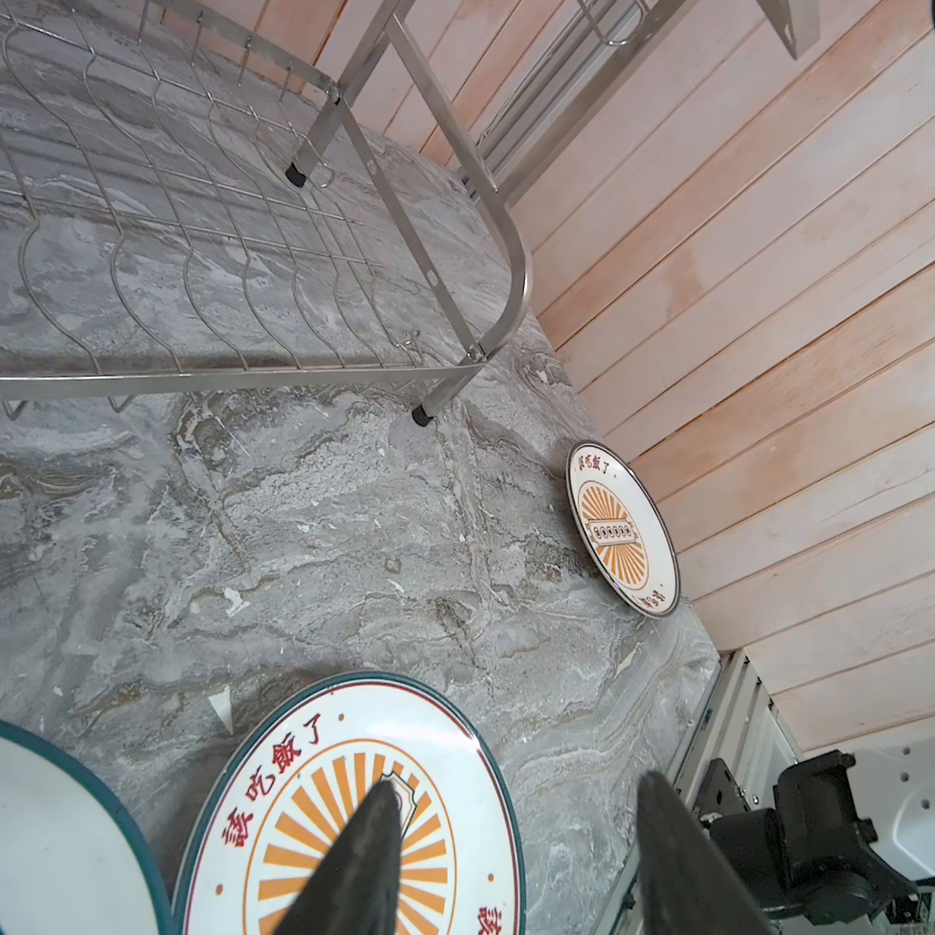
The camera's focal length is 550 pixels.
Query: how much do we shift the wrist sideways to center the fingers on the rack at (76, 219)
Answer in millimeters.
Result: Left: 244 mm
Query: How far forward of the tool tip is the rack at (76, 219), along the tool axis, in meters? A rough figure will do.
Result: Approx. 0.27 m
